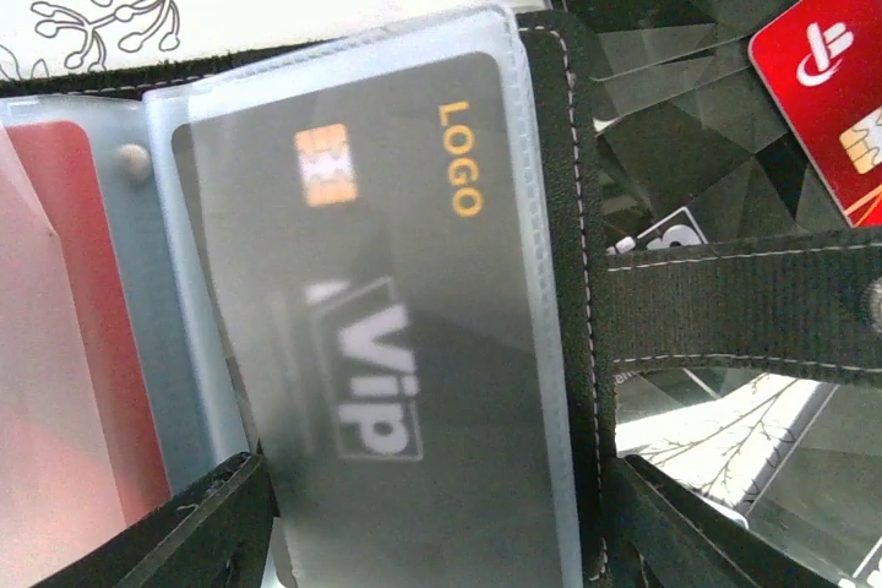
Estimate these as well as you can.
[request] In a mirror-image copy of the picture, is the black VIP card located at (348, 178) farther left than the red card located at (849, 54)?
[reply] no
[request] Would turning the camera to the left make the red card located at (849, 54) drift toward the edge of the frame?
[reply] yes
